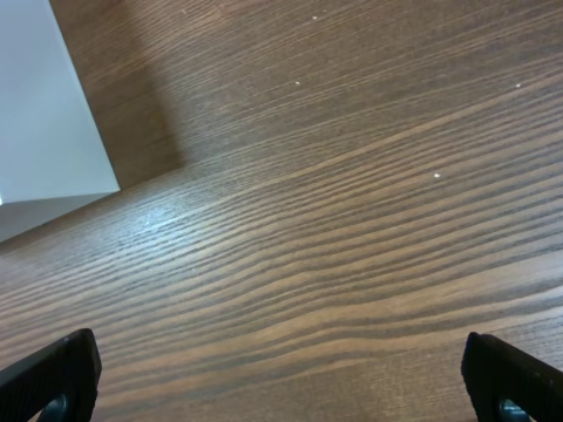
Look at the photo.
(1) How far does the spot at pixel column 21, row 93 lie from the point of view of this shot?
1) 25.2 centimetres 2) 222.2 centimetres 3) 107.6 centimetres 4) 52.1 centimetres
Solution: 1) 25.2 centimetres
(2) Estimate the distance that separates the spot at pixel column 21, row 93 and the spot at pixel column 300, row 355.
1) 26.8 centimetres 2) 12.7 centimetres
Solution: 1) 26.8 centimetres
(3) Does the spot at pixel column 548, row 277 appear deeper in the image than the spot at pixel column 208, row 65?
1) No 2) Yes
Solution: 1) No
